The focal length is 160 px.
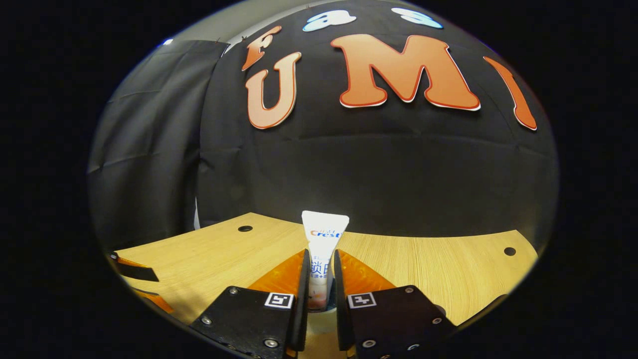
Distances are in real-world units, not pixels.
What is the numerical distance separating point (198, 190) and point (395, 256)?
86.7 cm

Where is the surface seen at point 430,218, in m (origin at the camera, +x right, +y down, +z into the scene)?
(0.290, 0.102, 0.337)

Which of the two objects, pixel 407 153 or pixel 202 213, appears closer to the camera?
pixel 407 153

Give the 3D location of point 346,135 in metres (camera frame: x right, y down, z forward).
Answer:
(0.068, -0.137, 0.384)

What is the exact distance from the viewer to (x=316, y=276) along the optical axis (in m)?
0.110

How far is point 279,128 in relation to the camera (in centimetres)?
48.4

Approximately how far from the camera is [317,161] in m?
0.450

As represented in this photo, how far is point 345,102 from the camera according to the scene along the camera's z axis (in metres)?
0.352

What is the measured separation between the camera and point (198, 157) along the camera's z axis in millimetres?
615

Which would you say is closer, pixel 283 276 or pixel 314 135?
pixel 283 276

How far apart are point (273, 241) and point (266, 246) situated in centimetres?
3.5

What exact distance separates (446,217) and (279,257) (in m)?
0.452

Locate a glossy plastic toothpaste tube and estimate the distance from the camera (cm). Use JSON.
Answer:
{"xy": [323, 249], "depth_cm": 13.6}

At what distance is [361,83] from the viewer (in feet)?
1.024

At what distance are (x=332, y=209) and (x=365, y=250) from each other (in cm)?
17.1

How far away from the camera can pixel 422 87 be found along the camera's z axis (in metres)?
0.242

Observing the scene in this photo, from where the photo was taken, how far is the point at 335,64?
325 mm

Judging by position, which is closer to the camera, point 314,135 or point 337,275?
point 337,275
